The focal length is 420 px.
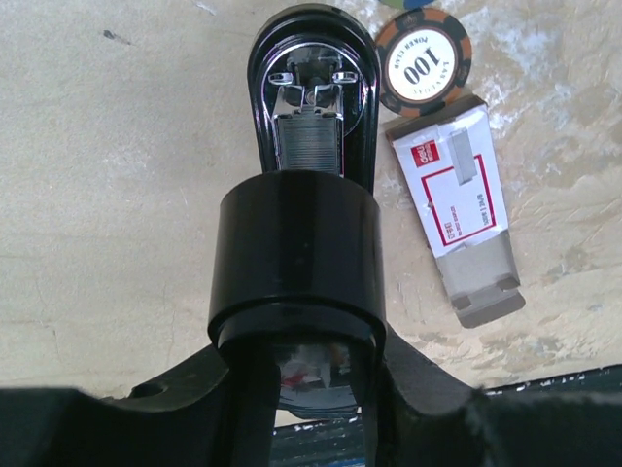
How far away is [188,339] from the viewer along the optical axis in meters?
0.243

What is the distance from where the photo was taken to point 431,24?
0.149 metres

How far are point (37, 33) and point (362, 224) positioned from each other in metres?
0.132

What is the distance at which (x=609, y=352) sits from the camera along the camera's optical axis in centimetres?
28.4

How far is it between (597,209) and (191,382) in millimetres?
218

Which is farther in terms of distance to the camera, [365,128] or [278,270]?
[365,128]

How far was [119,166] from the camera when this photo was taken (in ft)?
0.586

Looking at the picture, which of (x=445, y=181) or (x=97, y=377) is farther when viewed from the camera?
(x=97, y=377)

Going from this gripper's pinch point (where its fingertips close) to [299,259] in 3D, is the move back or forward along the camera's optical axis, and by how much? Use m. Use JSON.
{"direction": "back", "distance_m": 0.060}

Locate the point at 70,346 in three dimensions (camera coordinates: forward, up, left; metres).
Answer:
(0.241, -0.063, 0.133)

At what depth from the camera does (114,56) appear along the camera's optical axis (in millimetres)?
153

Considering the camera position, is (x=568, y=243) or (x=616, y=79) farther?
(x=568, y=243)

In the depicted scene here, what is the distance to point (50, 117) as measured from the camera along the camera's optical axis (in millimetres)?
165

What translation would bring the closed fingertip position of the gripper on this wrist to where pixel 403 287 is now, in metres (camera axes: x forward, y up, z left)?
(0.082, -0.005, -0.049)

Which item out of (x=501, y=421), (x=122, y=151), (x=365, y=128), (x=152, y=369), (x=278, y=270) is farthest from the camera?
(x=152, y=369)

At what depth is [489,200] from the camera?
185 millimetres

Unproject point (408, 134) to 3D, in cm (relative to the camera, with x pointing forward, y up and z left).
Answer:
(16.6, 4.0, -4.0)

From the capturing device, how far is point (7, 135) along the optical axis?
0.168 metres

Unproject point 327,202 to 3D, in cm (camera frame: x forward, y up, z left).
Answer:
(9.9, 0.7, -0.4)

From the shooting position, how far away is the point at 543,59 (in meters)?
0.160

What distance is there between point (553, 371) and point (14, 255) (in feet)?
1.118

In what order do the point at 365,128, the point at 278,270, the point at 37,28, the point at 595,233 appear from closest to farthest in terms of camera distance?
the point at 278,270 → the point at 365,128 → the point at 37,28 → the point at 595,233

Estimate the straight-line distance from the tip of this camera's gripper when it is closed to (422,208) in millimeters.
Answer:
71

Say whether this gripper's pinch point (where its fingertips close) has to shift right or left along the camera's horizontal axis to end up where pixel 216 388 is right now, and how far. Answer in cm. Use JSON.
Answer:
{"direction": "left", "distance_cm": 2.0}

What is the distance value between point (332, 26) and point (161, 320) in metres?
0.184

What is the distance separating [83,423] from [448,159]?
0.532ft

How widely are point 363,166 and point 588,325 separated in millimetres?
232
